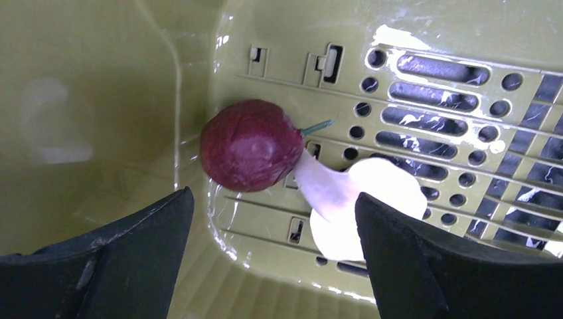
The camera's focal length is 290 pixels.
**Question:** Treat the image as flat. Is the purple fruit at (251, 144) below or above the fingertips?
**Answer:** above

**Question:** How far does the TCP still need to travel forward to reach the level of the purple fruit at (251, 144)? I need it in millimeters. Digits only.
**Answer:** 25

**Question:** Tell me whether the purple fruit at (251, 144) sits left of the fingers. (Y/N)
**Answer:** Y

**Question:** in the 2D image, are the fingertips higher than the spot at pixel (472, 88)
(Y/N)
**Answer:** N

